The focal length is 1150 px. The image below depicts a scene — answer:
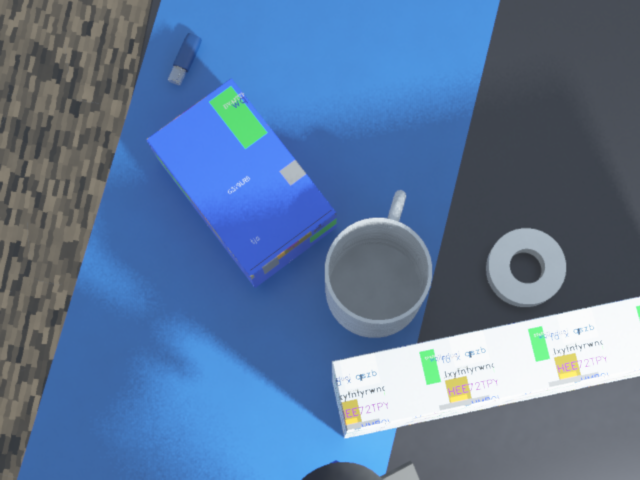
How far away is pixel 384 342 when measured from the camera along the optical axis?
3.414 feet

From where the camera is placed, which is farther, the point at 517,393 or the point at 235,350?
the point at 235,350

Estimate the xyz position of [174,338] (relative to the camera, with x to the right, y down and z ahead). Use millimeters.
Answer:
(-132, 89, 1044)

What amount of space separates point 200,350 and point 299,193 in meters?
0.172

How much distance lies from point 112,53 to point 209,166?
1.013 m

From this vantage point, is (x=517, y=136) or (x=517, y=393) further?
(x=517, y=136)

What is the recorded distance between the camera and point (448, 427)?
1.026 meters

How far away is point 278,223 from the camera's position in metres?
0.998

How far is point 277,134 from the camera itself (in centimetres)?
108.0

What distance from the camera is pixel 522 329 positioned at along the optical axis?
84.6cm

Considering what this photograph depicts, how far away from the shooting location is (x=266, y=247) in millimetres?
994

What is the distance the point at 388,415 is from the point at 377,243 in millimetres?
248

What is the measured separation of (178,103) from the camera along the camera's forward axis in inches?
42.78

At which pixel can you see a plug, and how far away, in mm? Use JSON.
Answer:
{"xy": [185, 58], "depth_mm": 1081}

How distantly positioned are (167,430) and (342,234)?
0.245m

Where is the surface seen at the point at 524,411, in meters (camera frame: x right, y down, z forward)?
(0.183, 0.153, 1.028)

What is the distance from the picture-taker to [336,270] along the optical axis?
1050mm

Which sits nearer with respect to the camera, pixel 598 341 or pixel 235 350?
pixel 598 341
